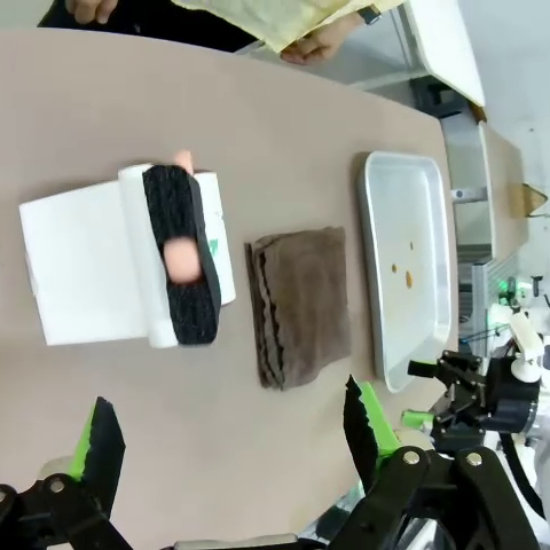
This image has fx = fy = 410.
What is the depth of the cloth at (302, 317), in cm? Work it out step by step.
Physical size ~ 17.1 cm
Endpoints: (294, 234), (309, 381)
Size in the image = sqrt((309 - 294)**2 + (381 - 234)**2) = 148 px
Distance = focal length * physical size / size in the image = 410 * 17.1 / 148 = 47.4 cm
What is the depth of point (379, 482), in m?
0.084
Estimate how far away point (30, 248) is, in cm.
26.9
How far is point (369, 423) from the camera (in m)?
0.111
